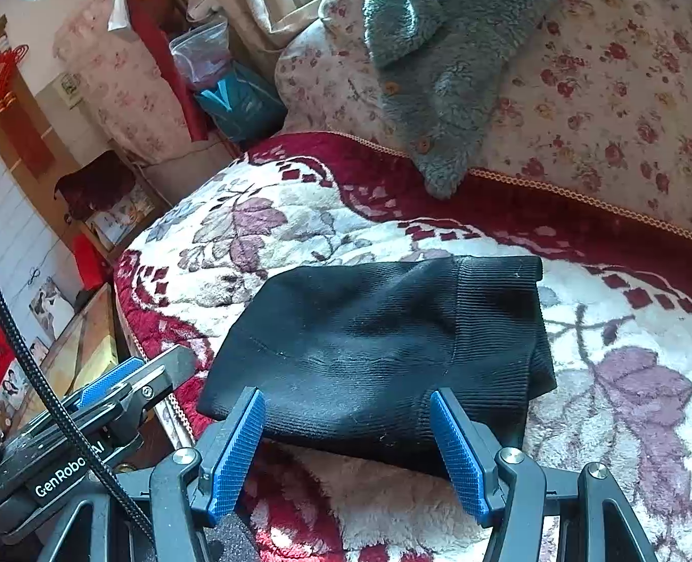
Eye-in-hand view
Find the pants. Give the pixel, then the depth in centimeters.
391,344, 19.2 cm
So how far away from us is the surface at 527,283 in this picture (centimeters)?
15.3 cm.
What's the range from the camera to the surface at 569,151 (centimeters)?
28.4 cm.
